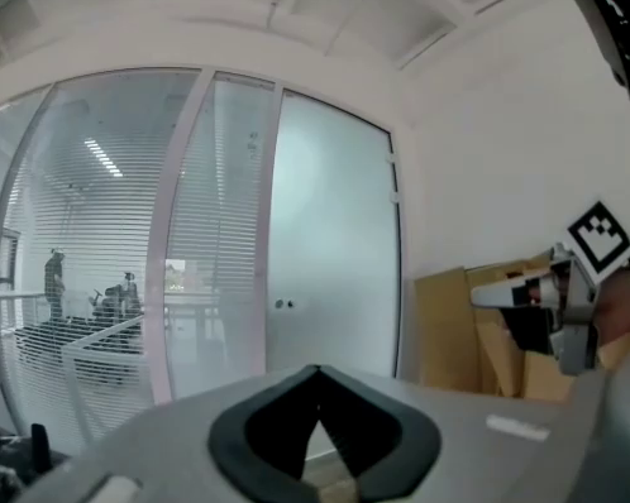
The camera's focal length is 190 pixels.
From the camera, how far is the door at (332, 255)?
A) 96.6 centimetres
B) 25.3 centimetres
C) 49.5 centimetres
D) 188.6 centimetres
A)
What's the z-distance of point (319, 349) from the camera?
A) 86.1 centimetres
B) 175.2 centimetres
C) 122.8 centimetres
A)
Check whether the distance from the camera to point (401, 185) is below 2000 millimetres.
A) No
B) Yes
B)
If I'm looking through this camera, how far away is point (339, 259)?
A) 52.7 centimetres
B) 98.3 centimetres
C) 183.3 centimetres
B)
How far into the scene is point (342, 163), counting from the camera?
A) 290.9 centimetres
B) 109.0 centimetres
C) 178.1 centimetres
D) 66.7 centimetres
B)
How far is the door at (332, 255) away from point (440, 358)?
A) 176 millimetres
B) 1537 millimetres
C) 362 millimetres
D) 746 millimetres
D)
